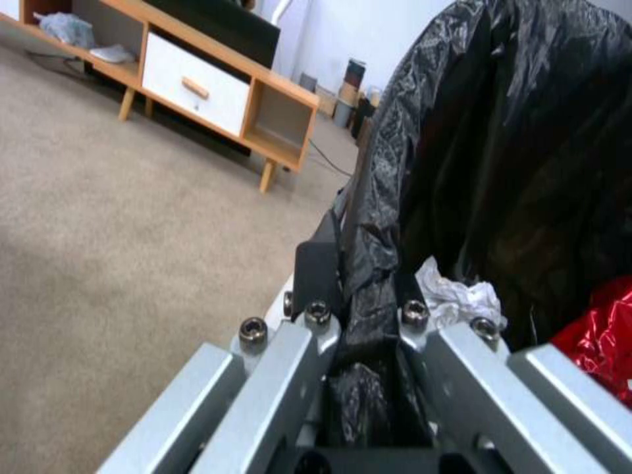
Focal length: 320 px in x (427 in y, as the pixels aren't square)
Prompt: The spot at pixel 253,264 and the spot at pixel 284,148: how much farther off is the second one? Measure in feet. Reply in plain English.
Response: Estimated 1.7 feet.

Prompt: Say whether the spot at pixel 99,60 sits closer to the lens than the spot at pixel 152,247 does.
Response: no

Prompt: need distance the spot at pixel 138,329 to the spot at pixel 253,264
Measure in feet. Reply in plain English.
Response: About 1.4 feet apart.

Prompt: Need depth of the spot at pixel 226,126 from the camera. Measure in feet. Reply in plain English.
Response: It's 4.8 feet away.

